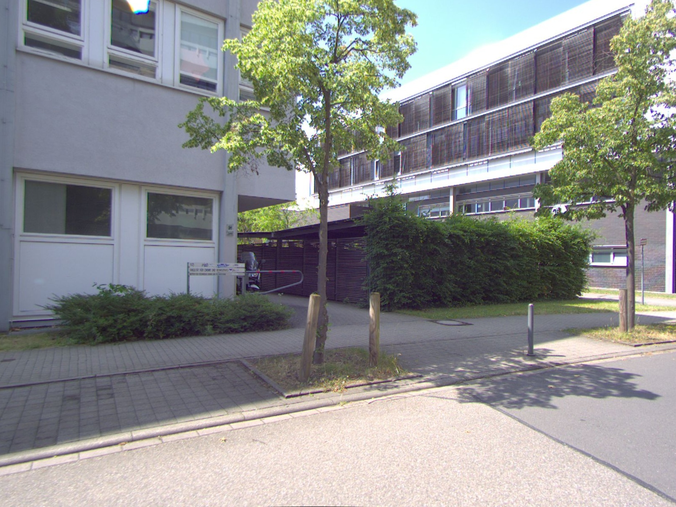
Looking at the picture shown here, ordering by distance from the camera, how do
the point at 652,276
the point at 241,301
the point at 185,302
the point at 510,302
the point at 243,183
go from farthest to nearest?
the point at 652,276
the point at 510,302
the point at 243,183
the point at 241,301
the point at 185,302

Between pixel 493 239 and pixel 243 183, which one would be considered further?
pixel 493 239

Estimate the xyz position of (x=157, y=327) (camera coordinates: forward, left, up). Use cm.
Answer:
(718, 318, -126)

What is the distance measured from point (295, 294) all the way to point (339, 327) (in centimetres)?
678

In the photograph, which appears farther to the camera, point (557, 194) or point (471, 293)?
point (471, 293)

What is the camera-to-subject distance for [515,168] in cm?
3024

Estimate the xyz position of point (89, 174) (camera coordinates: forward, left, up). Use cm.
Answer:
(876, 537, 164)

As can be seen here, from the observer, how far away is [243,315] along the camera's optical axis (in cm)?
821

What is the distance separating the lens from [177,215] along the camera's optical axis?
10542 mm

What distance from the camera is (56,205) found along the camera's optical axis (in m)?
8.59

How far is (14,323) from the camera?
8042 mm

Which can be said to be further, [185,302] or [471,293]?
[471,293]

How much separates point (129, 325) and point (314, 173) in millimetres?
4128

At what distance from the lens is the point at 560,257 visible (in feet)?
56.2

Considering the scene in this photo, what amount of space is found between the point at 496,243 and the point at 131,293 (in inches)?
460

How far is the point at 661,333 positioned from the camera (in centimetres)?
874

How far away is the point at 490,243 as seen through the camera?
1441cm

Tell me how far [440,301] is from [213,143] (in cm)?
983

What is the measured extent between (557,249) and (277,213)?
73.7 feet

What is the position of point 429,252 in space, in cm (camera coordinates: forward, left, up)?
(1258, -273, 4)

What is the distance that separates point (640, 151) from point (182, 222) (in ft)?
36.7

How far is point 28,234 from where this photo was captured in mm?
8158

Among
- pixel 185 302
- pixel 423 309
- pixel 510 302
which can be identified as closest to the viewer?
pixel 185 302
